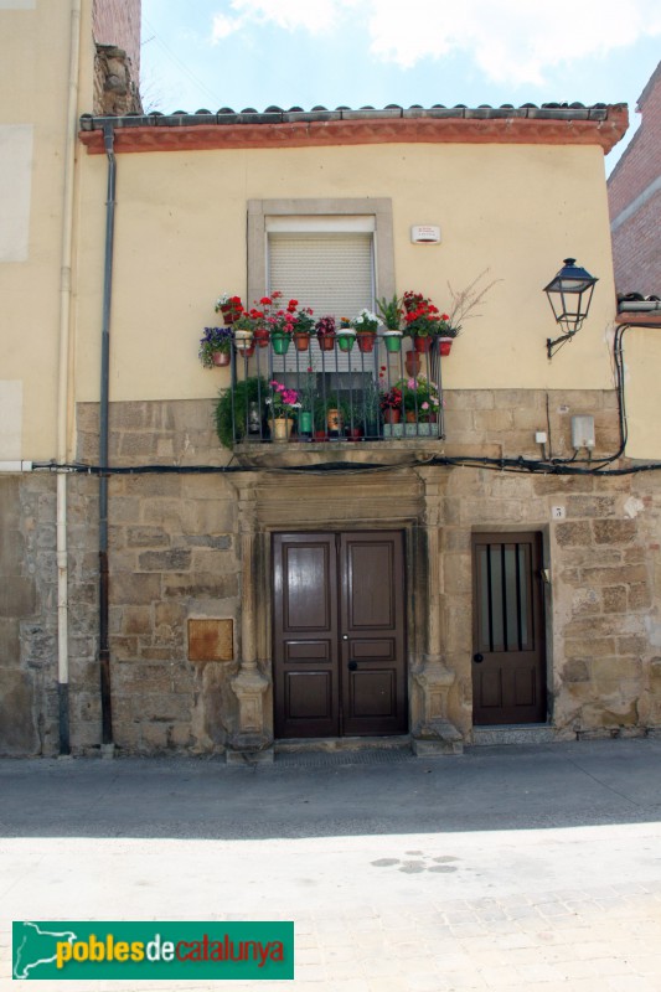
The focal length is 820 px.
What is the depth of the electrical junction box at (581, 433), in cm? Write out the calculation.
Edge pixels: (582, 415), (583, 450)
True span ≈ 34.1 cm
Span in pixels = √((583 - 582)² + (450 - 415)²) = 35 px
Distance from the camera = focal length · true span / span in pixels = 820 · 34.1 / 35 = 798.9 cm
